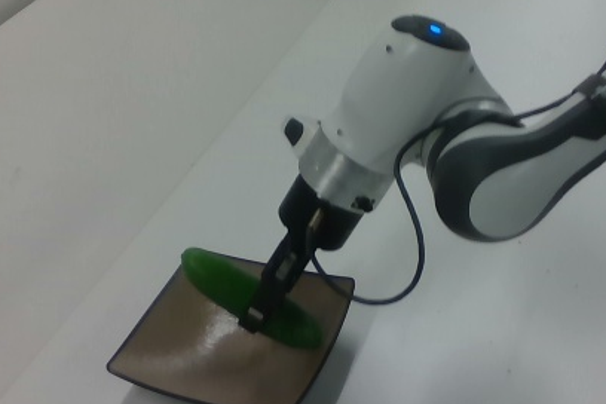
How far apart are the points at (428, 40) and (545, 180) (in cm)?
15.3
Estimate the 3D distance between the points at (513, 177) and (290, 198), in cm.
22.4
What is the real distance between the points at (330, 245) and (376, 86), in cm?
16.8
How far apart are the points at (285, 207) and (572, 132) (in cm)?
27.7
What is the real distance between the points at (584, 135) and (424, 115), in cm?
13.7
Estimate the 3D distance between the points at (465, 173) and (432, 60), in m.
0.101
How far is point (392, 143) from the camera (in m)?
0.804
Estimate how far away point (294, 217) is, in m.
0.856
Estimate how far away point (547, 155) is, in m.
0.740
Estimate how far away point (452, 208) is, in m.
0.761
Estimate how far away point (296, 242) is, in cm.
86.0
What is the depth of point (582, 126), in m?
0.736
